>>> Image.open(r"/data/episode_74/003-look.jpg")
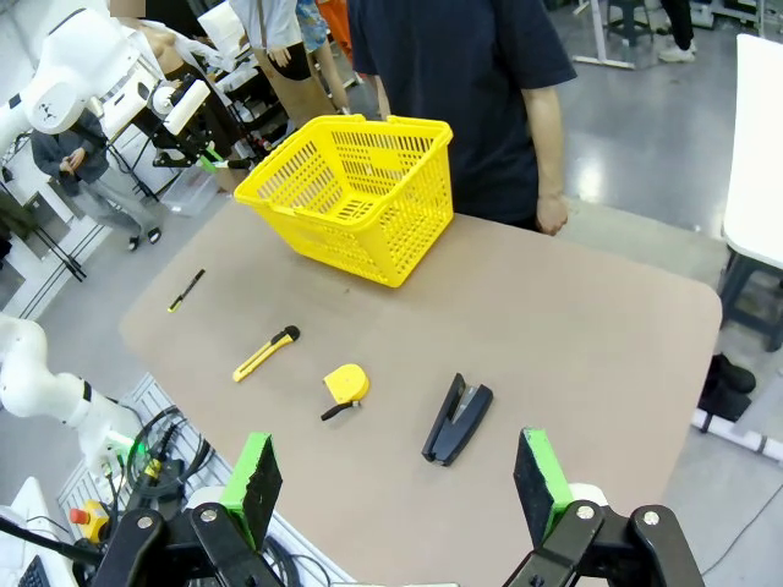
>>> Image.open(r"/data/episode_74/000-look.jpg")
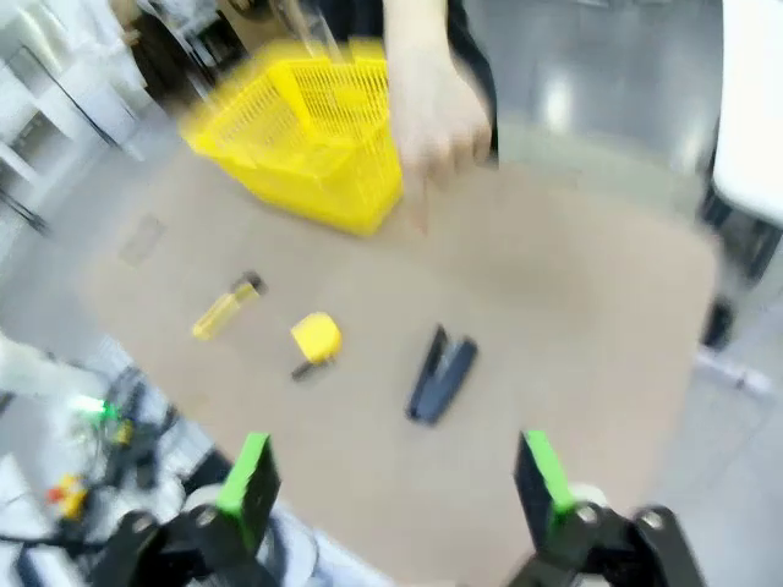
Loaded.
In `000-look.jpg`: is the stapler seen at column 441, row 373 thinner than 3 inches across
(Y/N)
Y

